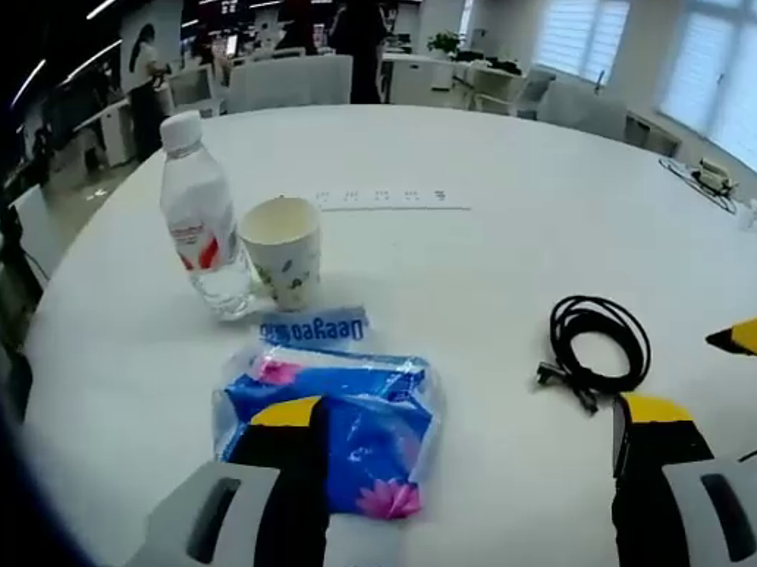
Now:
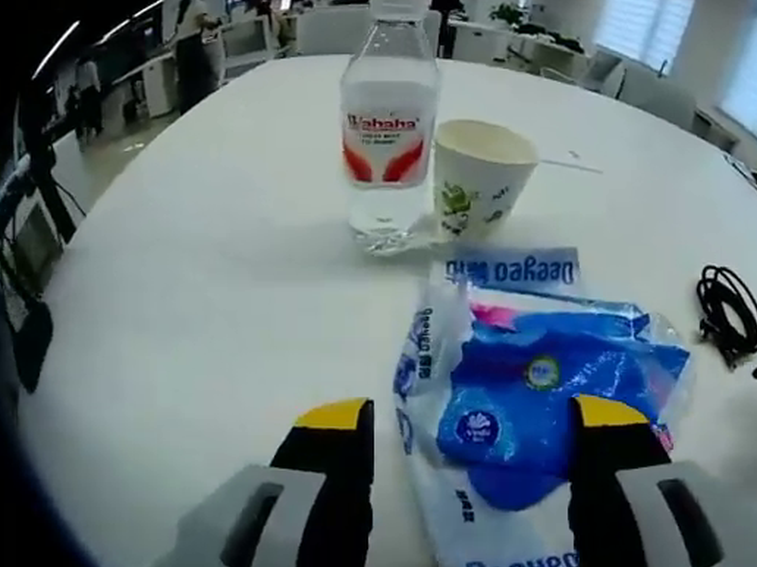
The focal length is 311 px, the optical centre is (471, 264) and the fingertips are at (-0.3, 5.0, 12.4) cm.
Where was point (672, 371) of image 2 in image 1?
[417, 433]
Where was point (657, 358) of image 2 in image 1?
[403, 418]
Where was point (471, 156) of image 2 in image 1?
[252, 242]
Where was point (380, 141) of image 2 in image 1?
[189, 242]
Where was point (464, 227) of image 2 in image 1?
[277, 294]
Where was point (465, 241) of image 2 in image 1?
[283, 304]
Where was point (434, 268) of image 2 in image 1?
[252, 331]
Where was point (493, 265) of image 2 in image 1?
[290, 327]
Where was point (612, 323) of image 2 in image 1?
[384, 378]
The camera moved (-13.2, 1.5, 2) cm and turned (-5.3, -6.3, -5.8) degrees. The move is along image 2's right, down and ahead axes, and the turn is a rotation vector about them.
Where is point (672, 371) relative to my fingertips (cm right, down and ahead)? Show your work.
Match in image 1: (417, 433)
Lens distortion: too large to triangulate
Depth by eye ≈ 13.8 cm
Right of the camera ≈ 11.2 cm
Down from the camera ≈ 5.9 cm
From the fingertips = (right, down, depth) - fingertips = (11.2, 5.9, 13.8) - (-0.3, 5.0, 12.4) = (11.5, 0.9, 1.4) cm
Is that point where the fingertips would close? no
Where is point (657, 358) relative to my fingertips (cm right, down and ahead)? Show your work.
Match in image 1: (403, 418)
Lens distortion: too large to triangulate
Depth by eye ≈ 14.3 cm
Right of the camera ≈ 10.3 cm
Down from the camera ≈ 5.2 cm
From the fingertips = (right, down, depth) - fingertips = (10.3, 5.2, 14.3) - (-0.3, 5.0, 12.4) = (10.6, 0.2, 1.9) cm
Is that point where the fingertips would close? no
